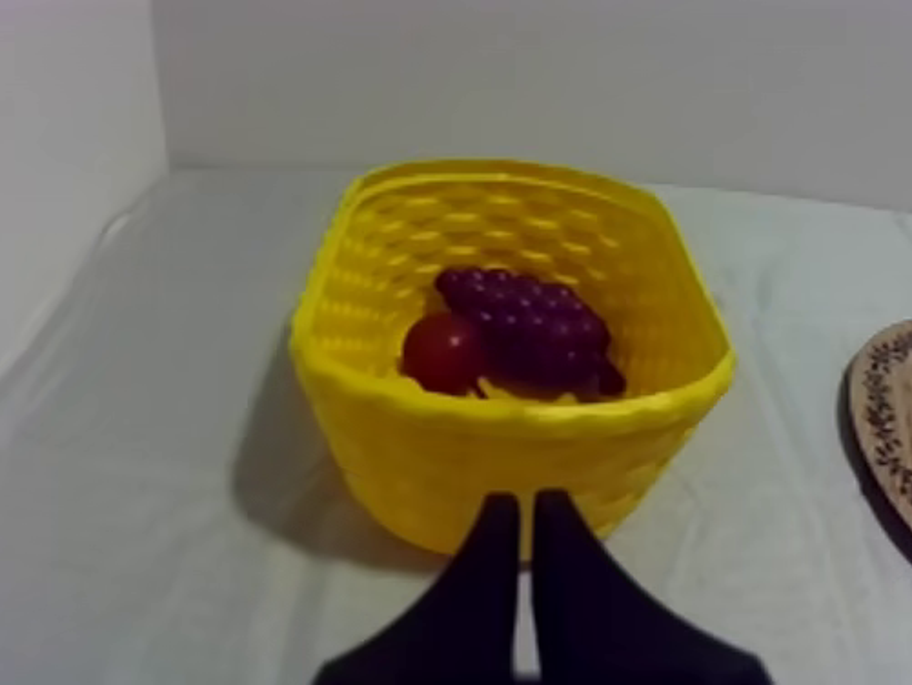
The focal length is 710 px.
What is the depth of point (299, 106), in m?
0.637
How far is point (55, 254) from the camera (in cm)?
47.4
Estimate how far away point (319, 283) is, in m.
0.318
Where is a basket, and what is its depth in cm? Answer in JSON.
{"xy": [445, 456], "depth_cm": 26.2}
